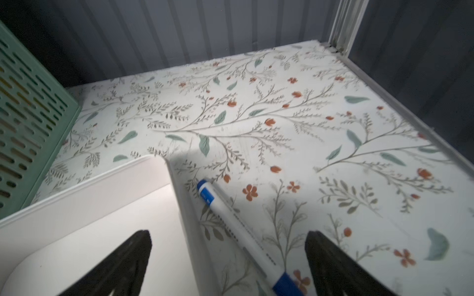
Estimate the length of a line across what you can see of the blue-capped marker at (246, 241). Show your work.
Actual size ≈ 1.5 cm
Opposite edges: (240, 247), (254, 235)
Apparent size = √((254 − 240)² + (247 − 235)²) = 18 px
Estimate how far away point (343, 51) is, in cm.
37.7
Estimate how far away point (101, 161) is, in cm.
23.8
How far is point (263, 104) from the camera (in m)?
0.27
